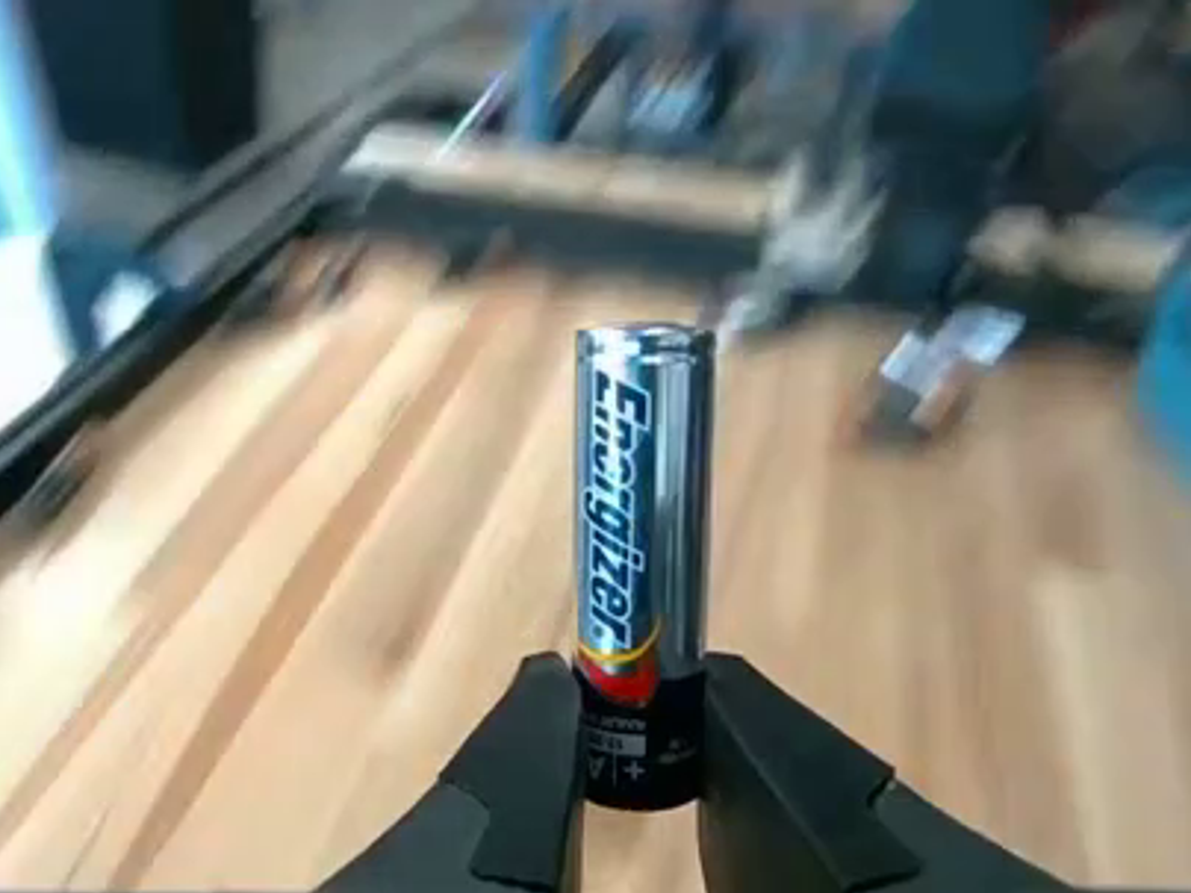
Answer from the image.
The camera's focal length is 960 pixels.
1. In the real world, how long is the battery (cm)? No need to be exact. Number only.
5
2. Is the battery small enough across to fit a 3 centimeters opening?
yes
